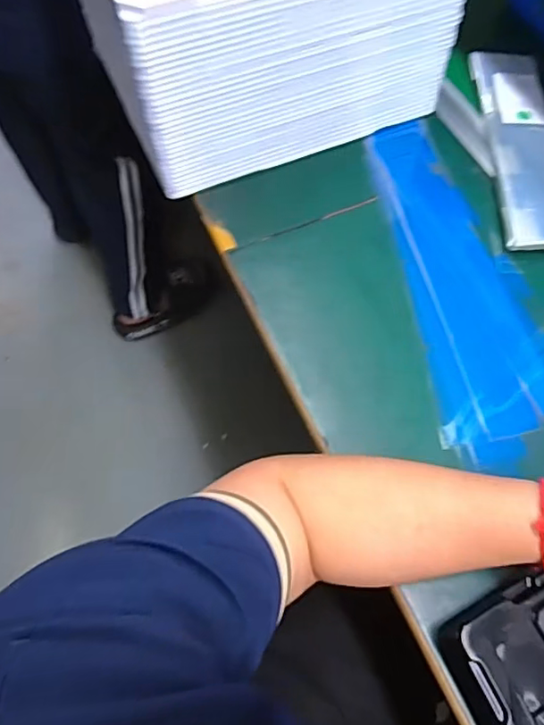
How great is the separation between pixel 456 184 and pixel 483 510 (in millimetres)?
360

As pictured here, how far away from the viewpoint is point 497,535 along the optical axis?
1.113 feet

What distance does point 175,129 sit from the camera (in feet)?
1.604

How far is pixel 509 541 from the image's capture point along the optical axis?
337 mm

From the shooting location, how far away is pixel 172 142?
49.9cm

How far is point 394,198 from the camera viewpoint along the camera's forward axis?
0.551 metres

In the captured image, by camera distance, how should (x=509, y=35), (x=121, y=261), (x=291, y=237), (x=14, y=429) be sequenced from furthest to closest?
1. (x=14, y=429)
2. (x=121, y=261)
3. (x=509, y=35)
4. (x=291, y=237)

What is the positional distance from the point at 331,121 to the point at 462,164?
150 mm

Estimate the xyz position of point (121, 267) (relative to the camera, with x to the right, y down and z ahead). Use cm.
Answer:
(-29.9, -19.6, 112.7)

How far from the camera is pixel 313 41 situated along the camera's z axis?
47.3 centimetres

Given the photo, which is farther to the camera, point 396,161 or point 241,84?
point 396,161

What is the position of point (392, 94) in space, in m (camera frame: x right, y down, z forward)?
(0.129, -0.288, 0.561)

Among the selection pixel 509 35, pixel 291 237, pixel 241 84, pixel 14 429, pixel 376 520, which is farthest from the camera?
pixel 14 429

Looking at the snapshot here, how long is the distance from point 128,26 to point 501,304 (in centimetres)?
38.8

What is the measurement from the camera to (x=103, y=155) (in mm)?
942

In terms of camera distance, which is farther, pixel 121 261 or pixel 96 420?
pixel 96 420

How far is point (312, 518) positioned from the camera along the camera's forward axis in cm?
37.5

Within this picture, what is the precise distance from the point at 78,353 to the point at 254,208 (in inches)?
36.02

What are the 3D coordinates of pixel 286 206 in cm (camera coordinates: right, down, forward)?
(1.6, -16.2, 55.8)

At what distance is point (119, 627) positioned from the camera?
0.197 metres

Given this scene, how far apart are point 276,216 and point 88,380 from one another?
918 millimetres

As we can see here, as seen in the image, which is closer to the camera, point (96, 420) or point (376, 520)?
point (376, 520)

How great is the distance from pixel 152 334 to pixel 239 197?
79.7cm
